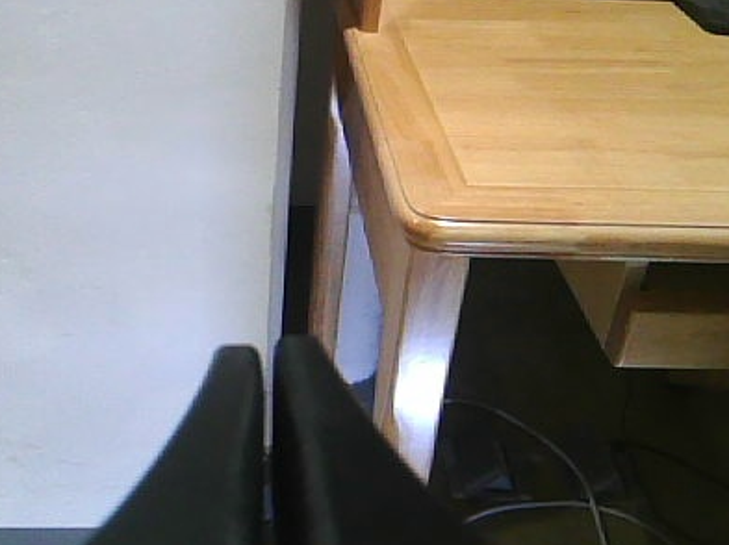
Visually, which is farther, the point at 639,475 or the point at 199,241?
the point at 639,475

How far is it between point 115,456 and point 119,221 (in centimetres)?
31.8

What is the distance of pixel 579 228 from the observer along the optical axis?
54.6 cm

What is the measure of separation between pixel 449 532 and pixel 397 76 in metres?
0.640

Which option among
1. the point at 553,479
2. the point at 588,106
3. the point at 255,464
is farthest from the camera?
the point at 553,479

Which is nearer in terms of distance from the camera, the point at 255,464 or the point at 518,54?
the point at 255,464

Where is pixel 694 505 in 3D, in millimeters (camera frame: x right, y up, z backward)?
(462, -325, -1409)

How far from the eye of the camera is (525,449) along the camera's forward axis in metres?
1.454

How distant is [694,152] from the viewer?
2.070 feet

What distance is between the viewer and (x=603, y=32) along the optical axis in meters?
0.810

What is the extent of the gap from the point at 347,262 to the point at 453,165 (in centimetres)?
47.9

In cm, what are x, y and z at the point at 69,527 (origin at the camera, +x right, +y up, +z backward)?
(-34.9, -30.2, -109.1)

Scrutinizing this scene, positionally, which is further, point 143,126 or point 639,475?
point 639,475

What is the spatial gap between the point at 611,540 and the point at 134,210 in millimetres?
850

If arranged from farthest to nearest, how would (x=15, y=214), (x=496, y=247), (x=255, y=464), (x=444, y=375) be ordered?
(x=15, y=214)
(x=444, y=375)
(x=496, y=247)
(x=255, y=464)

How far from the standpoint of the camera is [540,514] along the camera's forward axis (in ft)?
4.468

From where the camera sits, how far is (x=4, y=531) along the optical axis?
108.0 cm

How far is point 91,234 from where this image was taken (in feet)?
2.780

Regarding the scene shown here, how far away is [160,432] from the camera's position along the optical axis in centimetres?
101.4

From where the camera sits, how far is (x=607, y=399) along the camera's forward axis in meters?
1.565

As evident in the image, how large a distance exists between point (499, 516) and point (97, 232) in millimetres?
763

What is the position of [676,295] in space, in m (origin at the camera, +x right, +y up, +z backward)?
(0.192, -0.013, -0.603)

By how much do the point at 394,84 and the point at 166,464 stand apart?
620 millimetres
